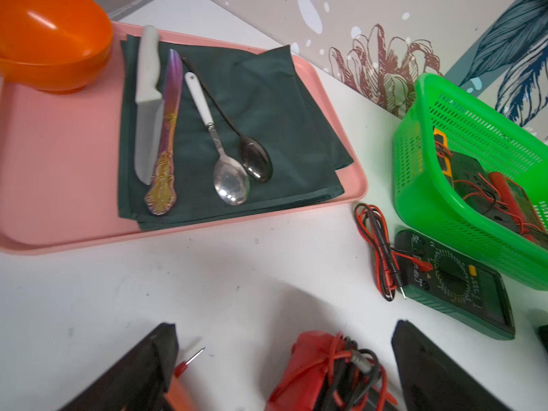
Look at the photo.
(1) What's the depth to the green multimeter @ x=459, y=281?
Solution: approximately 27.8 centimeters
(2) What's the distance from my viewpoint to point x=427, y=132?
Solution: approximately 27.2 centimeters
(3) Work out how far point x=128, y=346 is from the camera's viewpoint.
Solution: approximately 17.7 centimeters
